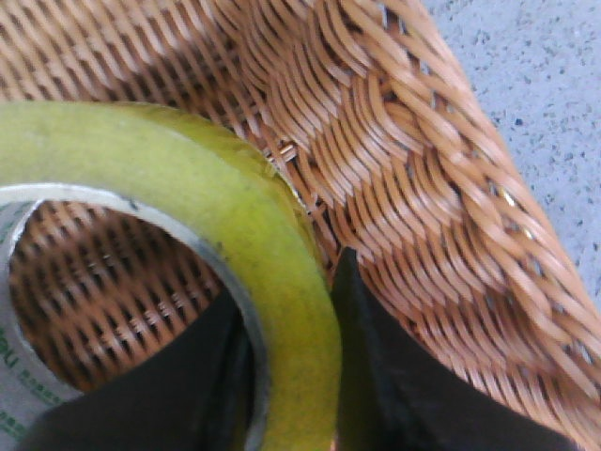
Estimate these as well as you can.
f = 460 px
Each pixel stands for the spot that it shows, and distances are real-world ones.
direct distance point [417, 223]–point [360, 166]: 0.9 inches.
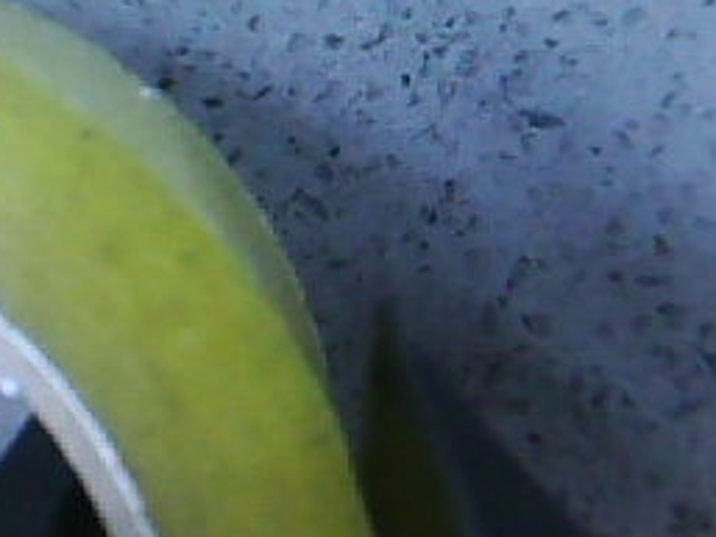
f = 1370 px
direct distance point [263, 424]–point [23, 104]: 1.2 inches.
